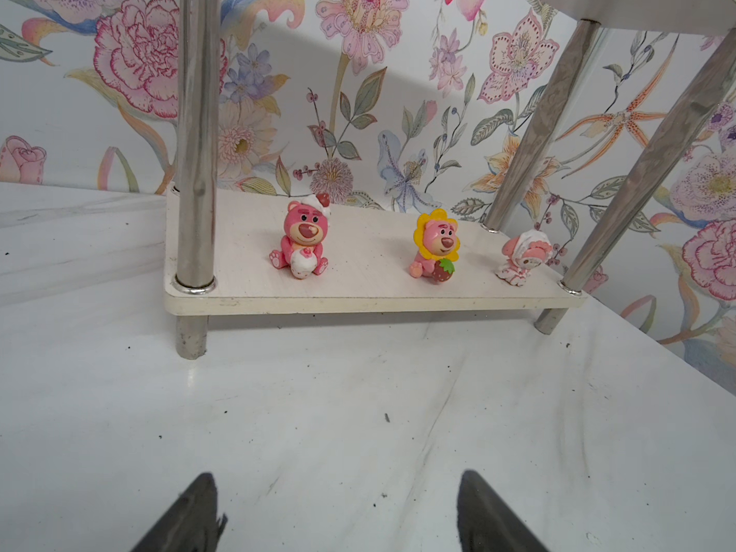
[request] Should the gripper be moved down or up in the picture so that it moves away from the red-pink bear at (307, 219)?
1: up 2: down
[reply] 2
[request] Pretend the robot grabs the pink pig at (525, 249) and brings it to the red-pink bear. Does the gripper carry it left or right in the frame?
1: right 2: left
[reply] 2
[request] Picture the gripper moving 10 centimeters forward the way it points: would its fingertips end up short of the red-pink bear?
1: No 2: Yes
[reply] 2
